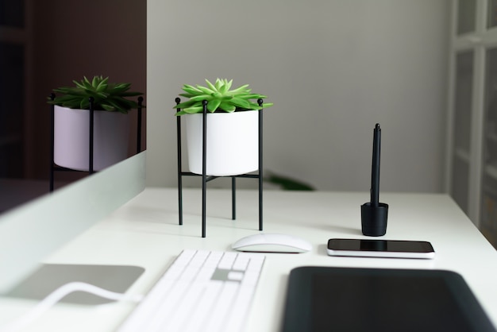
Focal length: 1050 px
(1) Would you say the black pen sits under 3 m away from the camera?
[A] Yes
[B] No
Solution: A
(2) Taking depth into account, what's the distance between the black metal plant stand at (209, 179) and the black smartphone at (380, 248)? A rough figure will do.
Solution: 0.3 m
(3) What is the distance between the camera and the black metal plant stand at (209, 179)?
[A] 0.4 m
[B] 0.7 m
[C] 1.5 m
[D] 3.0 m
Solution: C
(4) depth from camera for the black pen holder cup
[A] 0.8 m
[B] 4.5 m
[C] 1.5 m
[D] 2.6 m
Solution: C
(5) What is the depth value of the white computer mouse?
[A] 1.4 m
[B] 4.7 m
[C] 2.5 m
Solution: A
(6) Report the depth value at the black smartphone.
[A] 1.4 m
[B] 2.6 m
Solution: A
